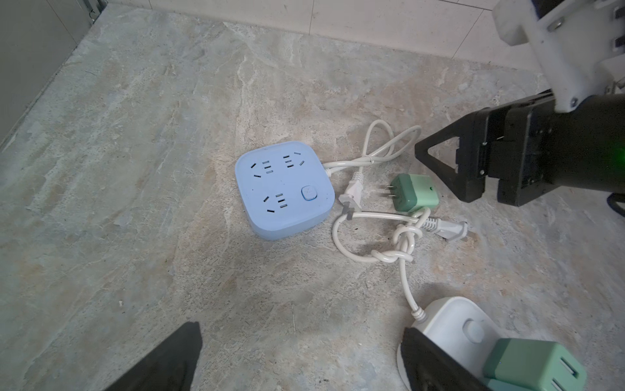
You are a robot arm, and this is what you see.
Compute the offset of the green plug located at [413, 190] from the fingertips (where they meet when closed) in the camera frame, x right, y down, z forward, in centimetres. (13.5, -7.0, 16.8)
